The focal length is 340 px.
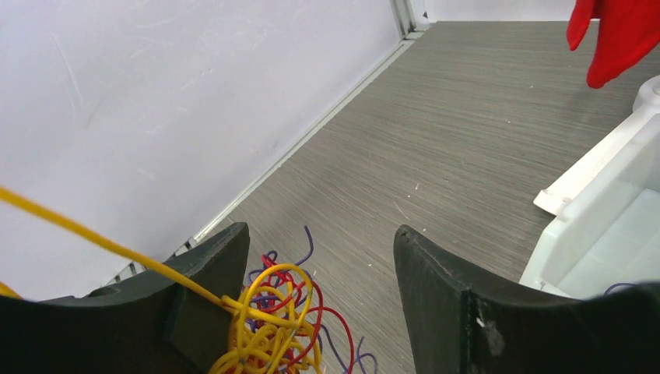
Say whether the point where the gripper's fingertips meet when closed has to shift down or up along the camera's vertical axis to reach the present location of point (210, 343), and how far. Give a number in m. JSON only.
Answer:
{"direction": "down", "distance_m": 0.028}

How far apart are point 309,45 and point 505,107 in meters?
0.370

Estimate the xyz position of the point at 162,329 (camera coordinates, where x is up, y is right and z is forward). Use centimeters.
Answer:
(-3.0, -3.5, 7.2)

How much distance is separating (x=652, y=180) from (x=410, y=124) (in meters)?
0.282

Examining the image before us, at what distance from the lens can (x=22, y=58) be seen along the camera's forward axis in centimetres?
41.2

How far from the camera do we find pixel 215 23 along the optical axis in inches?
20.69

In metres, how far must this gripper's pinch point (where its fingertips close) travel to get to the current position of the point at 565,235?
0.204

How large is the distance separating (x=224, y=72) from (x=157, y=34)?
0.111 metres

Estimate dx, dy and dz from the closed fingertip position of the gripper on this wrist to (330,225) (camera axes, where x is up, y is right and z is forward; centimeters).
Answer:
(-2.7, 0.9, 29.7)

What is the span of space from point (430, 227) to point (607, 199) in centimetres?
16.0

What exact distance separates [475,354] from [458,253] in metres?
0.296

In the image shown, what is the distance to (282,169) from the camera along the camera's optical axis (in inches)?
22.64

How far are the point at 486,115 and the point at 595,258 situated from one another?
23.2 cm

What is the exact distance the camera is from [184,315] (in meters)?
0.083

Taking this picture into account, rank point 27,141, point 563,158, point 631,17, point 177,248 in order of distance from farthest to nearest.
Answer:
point 177,248, point 27,141, point 563,158, point 631,17

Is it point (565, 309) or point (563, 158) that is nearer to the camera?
point (565, 309)

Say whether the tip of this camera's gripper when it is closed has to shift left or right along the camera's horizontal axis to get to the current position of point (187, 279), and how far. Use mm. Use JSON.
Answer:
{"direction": "left", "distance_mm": 33}

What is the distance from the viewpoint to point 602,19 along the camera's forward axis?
26.8 cm

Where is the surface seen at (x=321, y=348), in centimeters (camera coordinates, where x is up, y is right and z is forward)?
(-16.0, -0.4, 34.0)

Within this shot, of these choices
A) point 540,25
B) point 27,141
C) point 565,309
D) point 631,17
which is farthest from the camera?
point 540,25

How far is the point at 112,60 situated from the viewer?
1.524ft

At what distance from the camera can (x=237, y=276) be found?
0.132 metres

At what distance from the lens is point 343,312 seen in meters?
0.358

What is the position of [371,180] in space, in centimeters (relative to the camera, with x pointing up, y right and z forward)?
(1.5, 6.3, 46.7)

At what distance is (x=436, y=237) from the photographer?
368 millimetres

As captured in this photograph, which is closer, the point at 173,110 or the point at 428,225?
the point at 428,225

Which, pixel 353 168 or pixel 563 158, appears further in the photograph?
pixel 353 168
